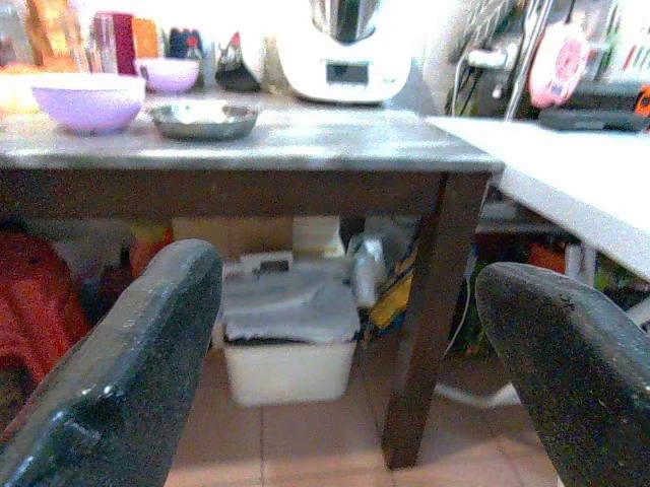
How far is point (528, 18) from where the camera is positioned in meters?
0.827

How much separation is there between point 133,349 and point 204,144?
51.5cm

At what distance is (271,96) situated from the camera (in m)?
0.941

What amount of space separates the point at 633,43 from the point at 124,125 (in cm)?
99.4

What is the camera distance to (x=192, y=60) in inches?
38.92

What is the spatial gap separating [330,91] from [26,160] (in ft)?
1.837

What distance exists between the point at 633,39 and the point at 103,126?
3.335 feet

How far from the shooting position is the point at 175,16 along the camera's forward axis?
998 mm

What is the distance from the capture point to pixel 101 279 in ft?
3.597

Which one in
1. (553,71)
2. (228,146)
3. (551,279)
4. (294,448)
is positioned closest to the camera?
(551,279)

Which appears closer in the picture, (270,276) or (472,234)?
(472,234)

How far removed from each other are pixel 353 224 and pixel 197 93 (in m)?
0.559

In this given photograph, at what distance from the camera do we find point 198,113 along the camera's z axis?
2.073 feet

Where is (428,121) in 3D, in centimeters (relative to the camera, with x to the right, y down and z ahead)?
(19.3, -23.3, 78.7)

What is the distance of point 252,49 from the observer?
3.303 ft

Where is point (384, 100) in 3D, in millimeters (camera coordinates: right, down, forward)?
(125, -313, 905)

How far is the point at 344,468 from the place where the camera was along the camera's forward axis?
0.909 meters

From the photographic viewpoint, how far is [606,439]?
6.3cm

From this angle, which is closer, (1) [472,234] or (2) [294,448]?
(1) [472,234]

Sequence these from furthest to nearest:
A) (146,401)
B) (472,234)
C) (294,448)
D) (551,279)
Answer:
(294,448)
(472,234)
(551,279)
(146,401)

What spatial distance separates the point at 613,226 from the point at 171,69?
84.6 centimetres

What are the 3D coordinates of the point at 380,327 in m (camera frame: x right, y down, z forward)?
(0.143, 0.228, 1.117)

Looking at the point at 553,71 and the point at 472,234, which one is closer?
the point at 472,234
